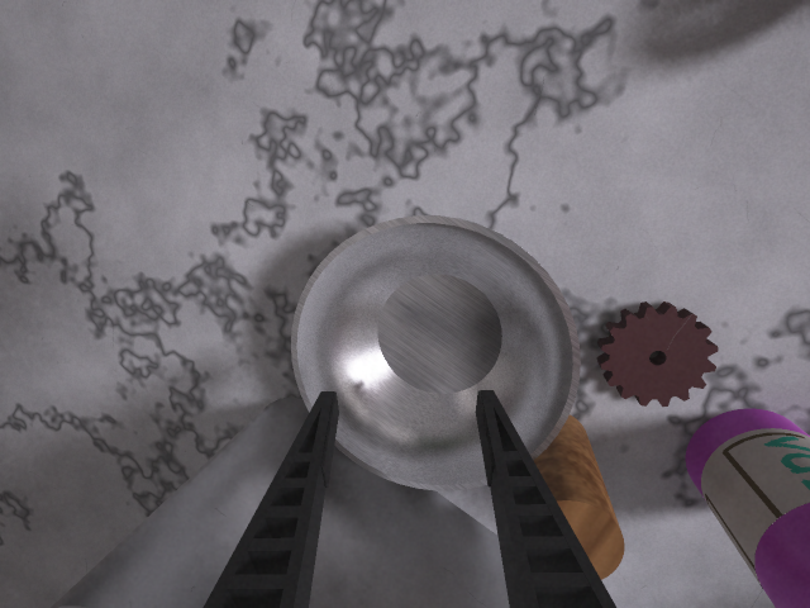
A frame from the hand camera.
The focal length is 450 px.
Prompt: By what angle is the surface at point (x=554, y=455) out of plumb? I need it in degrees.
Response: 0

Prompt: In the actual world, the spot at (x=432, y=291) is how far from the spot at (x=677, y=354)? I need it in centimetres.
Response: 9.3

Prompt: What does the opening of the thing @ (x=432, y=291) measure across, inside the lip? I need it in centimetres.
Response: 9.6

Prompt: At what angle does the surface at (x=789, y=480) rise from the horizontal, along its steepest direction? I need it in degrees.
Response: 90

